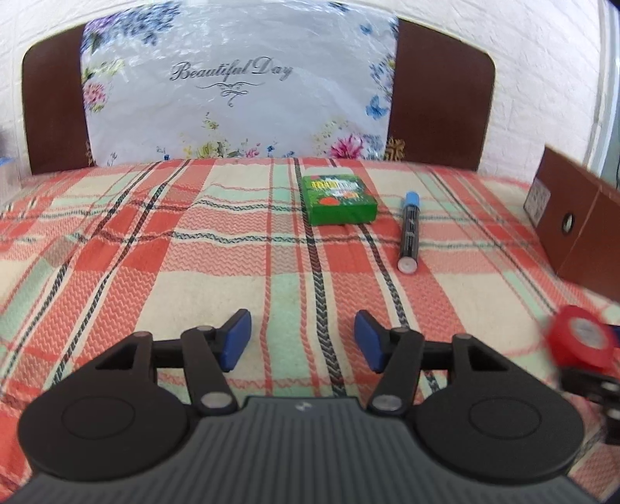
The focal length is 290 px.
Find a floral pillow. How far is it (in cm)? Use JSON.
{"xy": [236, 88], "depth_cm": 34.2}
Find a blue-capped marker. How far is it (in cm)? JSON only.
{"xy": [409, 232], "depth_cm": 22.7}
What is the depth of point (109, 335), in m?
0.132
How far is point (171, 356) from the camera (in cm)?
8.5
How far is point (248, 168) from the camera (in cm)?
33.4
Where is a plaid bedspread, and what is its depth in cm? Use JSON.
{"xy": [194, 240], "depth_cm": 20.9}
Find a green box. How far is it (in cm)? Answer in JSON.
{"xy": [339, 199], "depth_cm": 23.9}
